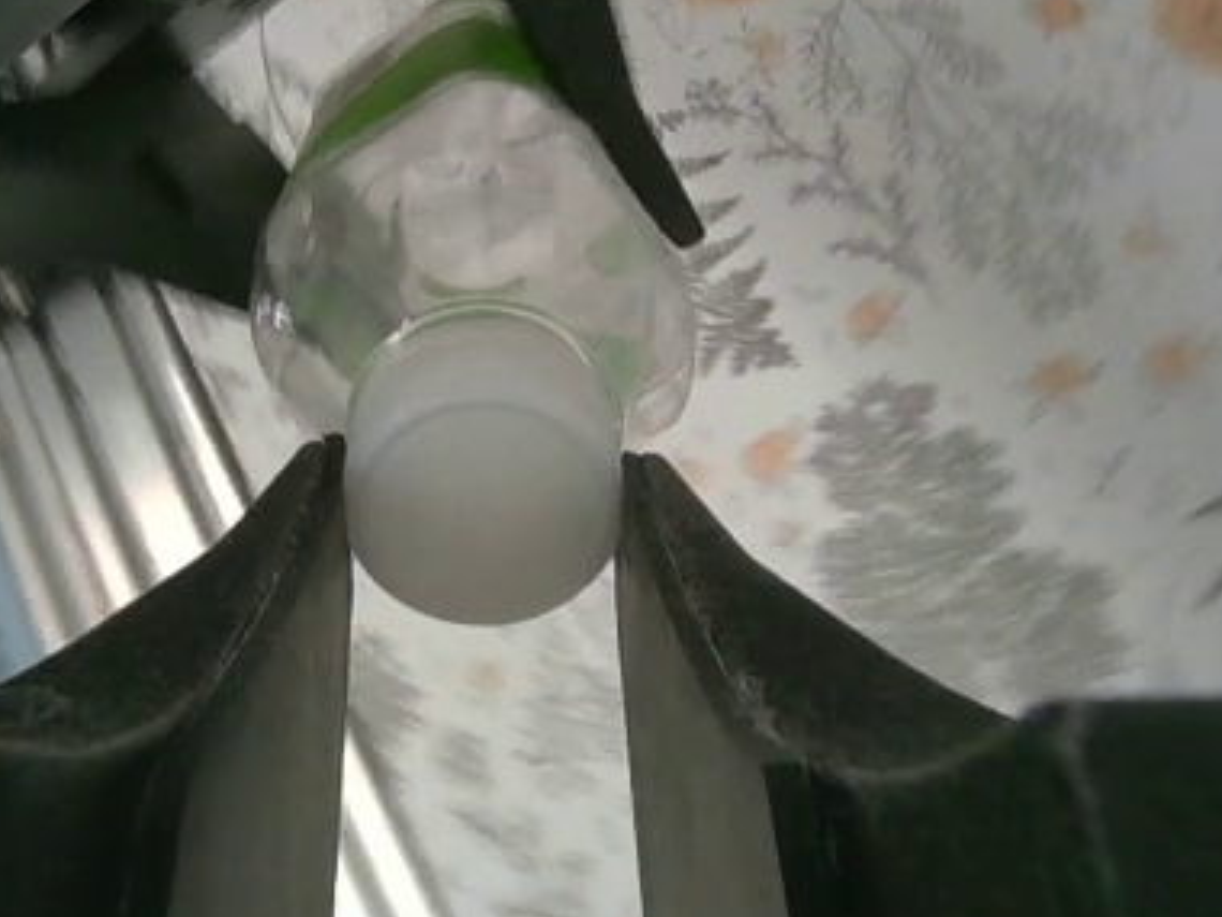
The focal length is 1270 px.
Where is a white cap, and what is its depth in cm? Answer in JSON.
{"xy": [483, 435], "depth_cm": 13.6}
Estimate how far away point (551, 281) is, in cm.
16.9
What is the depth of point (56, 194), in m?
0.162
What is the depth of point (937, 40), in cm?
45.6
